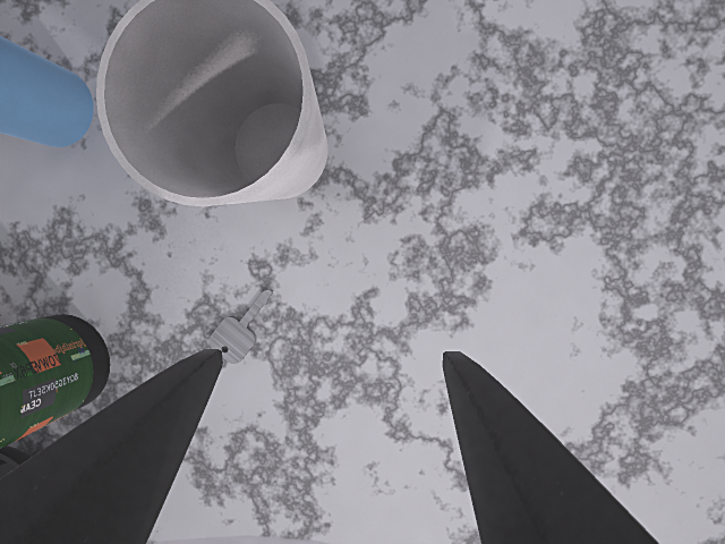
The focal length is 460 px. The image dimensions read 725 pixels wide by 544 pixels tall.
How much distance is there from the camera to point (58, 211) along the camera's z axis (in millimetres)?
272

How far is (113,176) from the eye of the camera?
267 millimetres

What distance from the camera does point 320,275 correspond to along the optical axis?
0.259 metres

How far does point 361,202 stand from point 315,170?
38mm

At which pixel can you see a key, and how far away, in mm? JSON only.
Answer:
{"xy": [238, 332], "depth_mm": 262}

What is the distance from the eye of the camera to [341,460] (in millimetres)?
265

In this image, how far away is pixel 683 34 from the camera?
0.764 feet

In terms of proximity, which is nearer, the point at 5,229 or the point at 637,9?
the point at 637,9

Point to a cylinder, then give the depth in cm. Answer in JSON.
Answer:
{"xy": [41, 99], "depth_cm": 22.9}

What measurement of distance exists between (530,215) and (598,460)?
13.7 centimetres

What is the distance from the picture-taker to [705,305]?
240 mm

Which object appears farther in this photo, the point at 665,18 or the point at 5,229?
the point at 5,229

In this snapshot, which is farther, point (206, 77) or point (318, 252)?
point (318, 252)

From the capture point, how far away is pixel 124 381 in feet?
0.901

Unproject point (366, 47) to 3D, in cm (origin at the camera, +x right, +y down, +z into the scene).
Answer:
(0.2, -12.1, 24.9)

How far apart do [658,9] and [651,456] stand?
231 mm

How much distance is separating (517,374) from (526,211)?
0.289 feet

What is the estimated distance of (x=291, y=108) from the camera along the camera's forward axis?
9.86 inches

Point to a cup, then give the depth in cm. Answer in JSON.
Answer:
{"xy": [211, 102], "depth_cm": 22.2}

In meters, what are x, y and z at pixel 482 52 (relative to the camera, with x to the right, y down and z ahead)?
(0.063, -0.115, 0.243)
